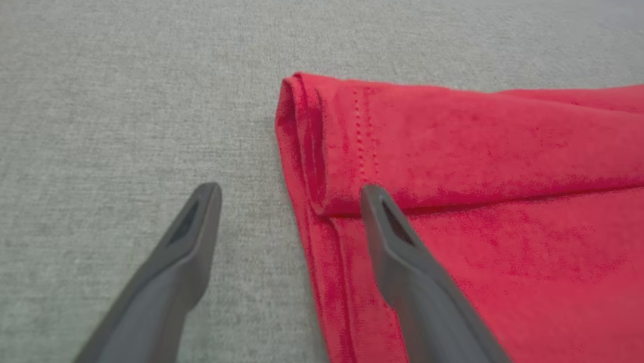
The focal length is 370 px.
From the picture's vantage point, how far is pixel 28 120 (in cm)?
13.6

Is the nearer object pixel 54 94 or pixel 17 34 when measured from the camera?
pixel 54 94

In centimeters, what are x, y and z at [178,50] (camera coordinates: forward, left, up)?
(17.8, 7.1, 6.5)

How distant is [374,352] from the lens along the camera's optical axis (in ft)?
0.340

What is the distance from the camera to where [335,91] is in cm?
12.8

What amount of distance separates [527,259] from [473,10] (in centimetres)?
19.9

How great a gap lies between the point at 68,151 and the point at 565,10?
1.145 ft

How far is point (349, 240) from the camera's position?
120 millimetres

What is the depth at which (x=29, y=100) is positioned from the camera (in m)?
0.143

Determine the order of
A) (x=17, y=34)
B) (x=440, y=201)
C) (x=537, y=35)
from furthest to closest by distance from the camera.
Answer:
1. (x=537, y=35)
2. (x=17, y=34)
3. (x=440, y=201)

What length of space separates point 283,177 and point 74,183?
0.236ft

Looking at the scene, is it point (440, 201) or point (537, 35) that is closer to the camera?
point (440, 201)

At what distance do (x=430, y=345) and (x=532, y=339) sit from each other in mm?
67

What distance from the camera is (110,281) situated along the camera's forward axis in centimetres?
10.5

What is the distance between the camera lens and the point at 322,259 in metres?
0.117

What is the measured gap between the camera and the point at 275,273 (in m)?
0.115

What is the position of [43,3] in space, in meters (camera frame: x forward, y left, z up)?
(0.193, 0.156, 0.100)

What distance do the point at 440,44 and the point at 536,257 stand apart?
0.137m

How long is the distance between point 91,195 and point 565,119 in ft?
0.571

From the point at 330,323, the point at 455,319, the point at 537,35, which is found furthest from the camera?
the point at 537,35

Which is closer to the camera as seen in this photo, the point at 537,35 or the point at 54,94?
the point at 54,94

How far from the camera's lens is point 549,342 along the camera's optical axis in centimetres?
11.3

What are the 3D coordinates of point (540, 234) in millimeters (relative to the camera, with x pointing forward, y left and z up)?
(137, -78, -19)
